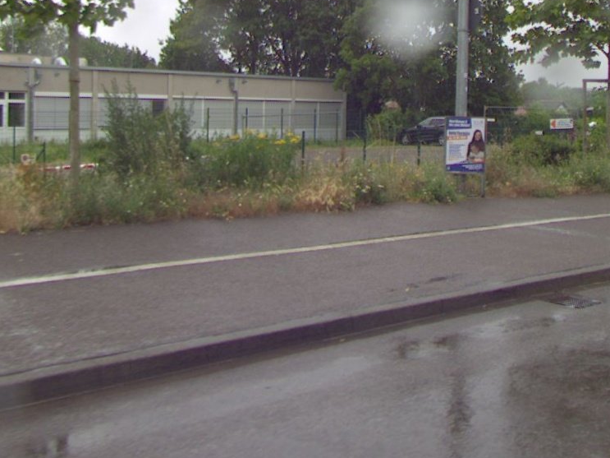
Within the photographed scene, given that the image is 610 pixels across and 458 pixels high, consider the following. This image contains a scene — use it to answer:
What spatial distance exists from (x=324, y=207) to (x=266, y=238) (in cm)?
253

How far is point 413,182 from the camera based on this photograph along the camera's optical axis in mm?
12725

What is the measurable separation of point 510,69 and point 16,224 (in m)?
48.2

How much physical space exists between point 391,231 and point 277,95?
4242cm

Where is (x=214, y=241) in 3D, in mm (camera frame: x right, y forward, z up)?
(-924, 8370, -111)

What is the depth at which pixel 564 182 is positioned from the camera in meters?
14.1

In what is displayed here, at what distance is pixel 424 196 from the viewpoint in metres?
12.4

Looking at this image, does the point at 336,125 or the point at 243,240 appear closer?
the point at 243,240

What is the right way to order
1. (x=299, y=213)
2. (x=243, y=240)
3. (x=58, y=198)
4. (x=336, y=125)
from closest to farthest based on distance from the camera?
(x=243, y=240), (x=58, y=198), (x=299, y=213), (x=336, y=125)

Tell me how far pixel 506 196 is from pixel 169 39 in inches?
2490

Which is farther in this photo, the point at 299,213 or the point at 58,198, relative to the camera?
the point at 299,213

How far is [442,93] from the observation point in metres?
52.9

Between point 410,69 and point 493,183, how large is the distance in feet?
147

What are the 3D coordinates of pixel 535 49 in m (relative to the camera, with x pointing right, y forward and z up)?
(5.20, 18.22, 3.89)

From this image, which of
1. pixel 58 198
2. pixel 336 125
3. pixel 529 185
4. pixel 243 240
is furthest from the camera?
pixel 336 125

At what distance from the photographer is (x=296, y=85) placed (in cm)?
5218

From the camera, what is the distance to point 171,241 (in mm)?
8197

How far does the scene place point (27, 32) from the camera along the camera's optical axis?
401 inches

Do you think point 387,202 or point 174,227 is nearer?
point 174,227

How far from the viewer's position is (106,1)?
32.2 feet

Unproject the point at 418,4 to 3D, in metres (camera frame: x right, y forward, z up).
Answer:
(7.14, 50.42, 13.58)

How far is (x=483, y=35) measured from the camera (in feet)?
173

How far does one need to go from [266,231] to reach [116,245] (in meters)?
1.86
